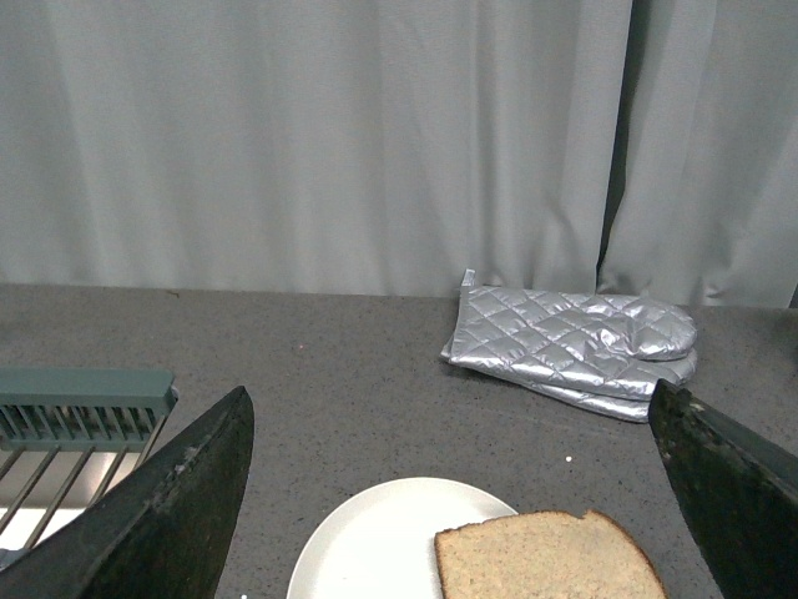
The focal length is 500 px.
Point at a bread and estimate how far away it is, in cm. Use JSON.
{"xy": [550, 559], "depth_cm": 32.5}
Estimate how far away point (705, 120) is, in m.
0.543
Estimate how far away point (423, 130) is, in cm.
53.4
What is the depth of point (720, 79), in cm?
52.2
